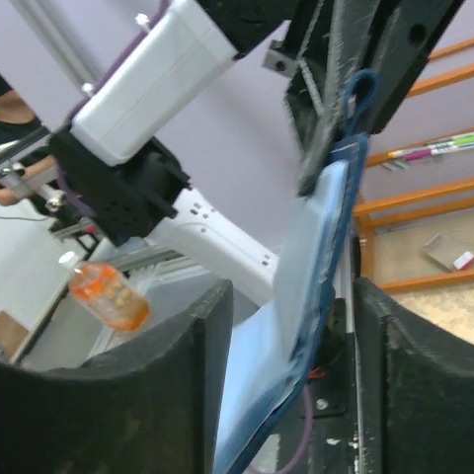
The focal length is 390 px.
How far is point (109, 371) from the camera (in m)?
0.063
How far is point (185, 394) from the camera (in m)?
0.081
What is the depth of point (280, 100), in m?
0.642
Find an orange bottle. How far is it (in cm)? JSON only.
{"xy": [98, 286], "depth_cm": 75.5}
